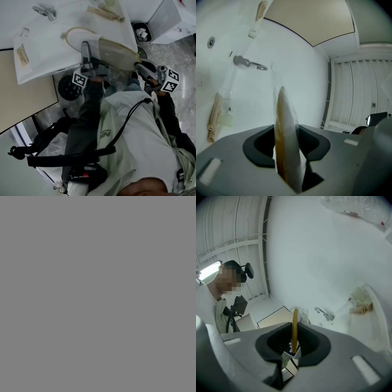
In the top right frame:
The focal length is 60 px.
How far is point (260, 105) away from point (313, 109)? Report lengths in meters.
0.905
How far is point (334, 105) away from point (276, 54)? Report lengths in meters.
1.770
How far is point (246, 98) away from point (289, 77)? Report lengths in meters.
0.481
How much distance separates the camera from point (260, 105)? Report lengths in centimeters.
44.4
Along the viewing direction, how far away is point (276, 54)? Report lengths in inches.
19.2
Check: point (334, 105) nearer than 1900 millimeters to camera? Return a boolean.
true
